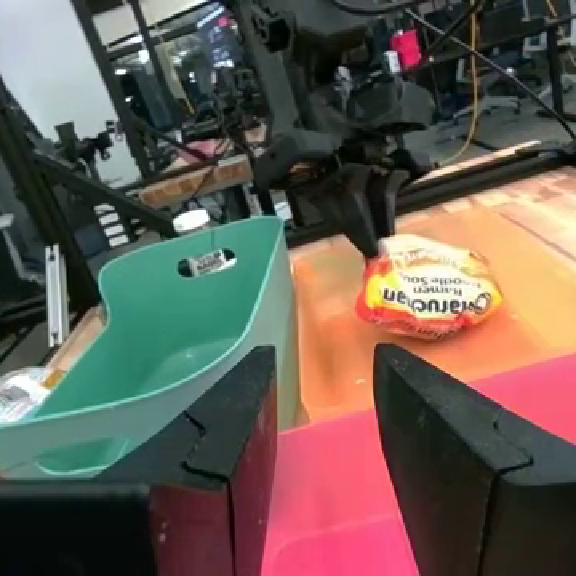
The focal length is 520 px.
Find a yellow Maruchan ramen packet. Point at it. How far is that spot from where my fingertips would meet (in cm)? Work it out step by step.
Where the fingertips would meet: pixel (337, 377), depth ≈ 10.9 cm
Yellow Maruchan ramen packet: pixel (432, 295), depth ≈ 41.6 cm
Ahead = object depth - fingertip depth = 41.6 - 10.9 = 30.7 cm
Right of the fingertips ≈ 10.6 cm
Down from the fingertips ≈ -1.4 cm
Distance = sqrt(ahead^2 + right^2 + down^2) = sqrt(30.7^2 + 10.6^2 + (-1.4)^2) = 32.5 cm
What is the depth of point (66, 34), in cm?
326.4
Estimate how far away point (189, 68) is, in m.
3.388
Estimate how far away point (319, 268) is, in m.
0.669
